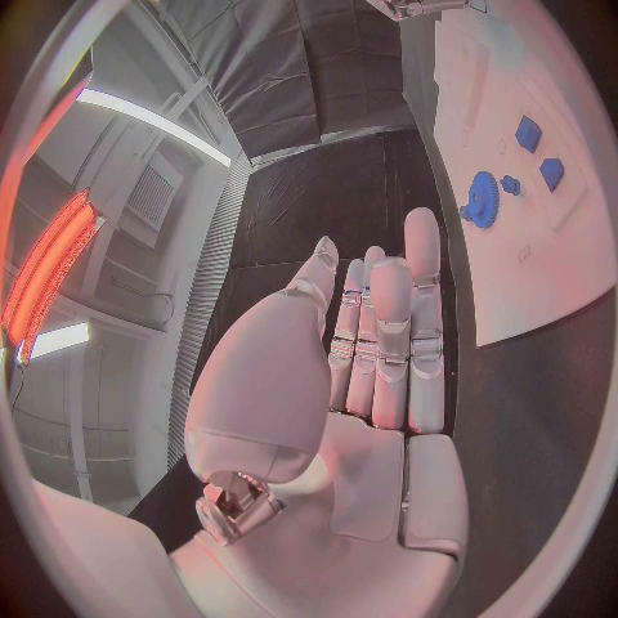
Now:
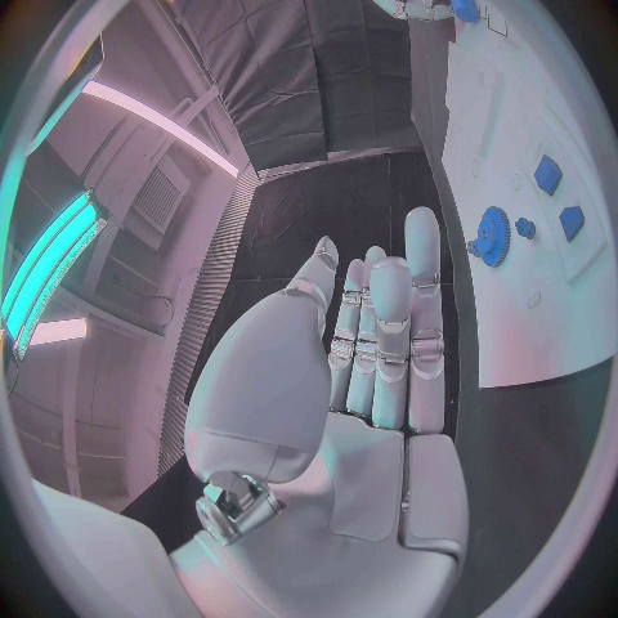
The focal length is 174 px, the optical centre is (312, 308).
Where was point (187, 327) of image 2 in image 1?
[188, 321]
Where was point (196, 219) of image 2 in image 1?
[191, 212]
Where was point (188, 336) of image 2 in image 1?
[190, 330]
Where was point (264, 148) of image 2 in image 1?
[256, 135]
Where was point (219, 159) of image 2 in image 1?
[211, 150]
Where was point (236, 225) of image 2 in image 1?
[231, 215]
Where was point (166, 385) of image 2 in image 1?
[171, 380]
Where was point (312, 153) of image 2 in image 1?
[305, 137]
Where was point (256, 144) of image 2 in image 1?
[248, 132]
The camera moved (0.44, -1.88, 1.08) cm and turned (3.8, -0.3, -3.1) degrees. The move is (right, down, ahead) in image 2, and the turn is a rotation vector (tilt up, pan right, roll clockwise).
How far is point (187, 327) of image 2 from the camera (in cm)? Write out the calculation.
Match in image 1: (188, 321)
Lens distortion: too large to triangulate
Depth by eye ≈ 126.8 cm
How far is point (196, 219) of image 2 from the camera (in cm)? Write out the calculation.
Match in image 1: (191, 212)
Lens distortion: too large to triangulate
Depth by eye ≈ 178.8 cm
